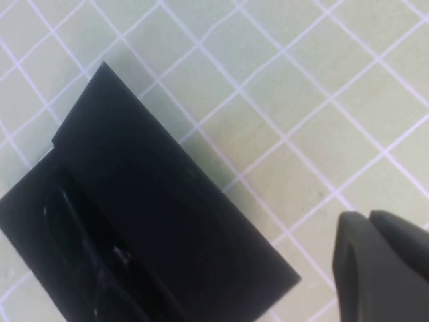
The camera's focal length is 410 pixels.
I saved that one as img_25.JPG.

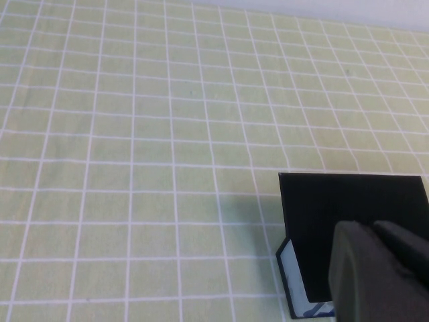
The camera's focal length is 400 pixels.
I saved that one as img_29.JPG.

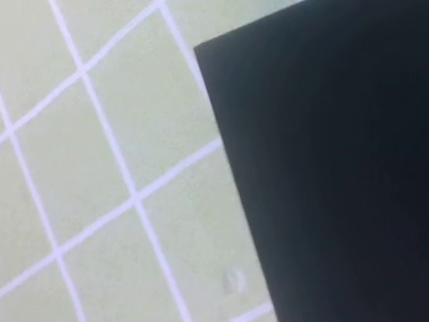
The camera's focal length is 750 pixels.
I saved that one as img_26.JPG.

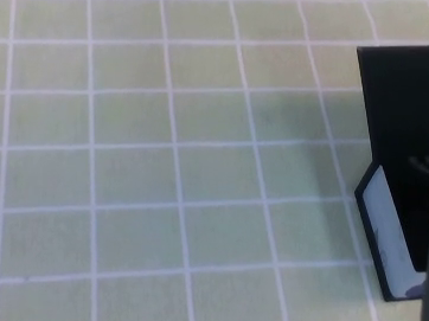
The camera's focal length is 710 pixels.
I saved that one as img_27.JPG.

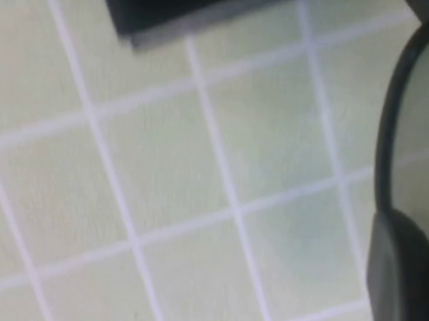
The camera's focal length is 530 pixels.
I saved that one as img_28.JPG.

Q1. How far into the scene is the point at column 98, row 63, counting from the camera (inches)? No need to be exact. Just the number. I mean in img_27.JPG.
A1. 17

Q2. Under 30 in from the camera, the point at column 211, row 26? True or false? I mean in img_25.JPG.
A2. True.

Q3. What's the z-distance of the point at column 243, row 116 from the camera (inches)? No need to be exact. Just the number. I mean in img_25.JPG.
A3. 12

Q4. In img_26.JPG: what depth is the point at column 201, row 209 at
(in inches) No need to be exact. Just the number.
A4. 9

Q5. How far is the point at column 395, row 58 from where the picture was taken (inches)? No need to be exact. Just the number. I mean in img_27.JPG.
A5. 15

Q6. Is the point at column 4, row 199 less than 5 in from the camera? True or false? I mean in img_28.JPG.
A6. False.

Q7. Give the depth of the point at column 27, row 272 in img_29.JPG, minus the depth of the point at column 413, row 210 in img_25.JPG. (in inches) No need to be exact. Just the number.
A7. 4

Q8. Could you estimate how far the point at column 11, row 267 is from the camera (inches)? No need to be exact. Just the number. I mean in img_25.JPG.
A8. 12

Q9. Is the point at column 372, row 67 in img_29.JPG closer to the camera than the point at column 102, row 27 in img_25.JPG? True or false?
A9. False.

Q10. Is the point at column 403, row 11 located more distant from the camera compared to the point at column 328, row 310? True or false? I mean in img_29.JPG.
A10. True.

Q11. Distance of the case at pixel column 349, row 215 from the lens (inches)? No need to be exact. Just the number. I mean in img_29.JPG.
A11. 15

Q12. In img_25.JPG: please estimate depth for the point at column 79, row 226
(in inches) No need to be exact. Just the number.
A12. 10

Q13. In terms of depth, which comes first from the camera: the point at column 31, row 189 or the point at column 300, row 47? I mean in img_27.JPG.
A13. point at column 31, row 189

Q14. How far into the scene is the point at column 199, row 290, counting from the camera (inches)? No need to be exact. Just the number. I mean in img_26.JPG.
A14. 9

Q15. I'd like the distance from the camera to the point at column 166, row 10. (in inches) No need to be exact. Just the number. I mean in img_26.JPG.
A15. 9

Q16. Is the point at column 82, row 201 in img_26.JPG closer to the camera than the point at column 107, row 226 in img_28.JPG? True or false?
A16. False.

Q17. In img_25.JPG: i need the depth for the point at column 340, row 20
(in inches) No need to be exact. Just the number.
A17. 12

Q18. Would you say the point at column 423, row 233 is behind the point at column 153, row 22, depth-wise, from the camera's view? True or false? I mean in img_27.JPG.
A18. False.

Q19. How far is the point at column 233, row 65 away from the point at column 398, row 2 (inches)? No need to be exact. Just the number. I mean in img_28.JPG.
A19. 3

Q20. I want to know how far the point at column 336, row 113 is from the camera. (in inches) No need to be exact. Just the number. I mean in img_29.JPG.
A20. 23

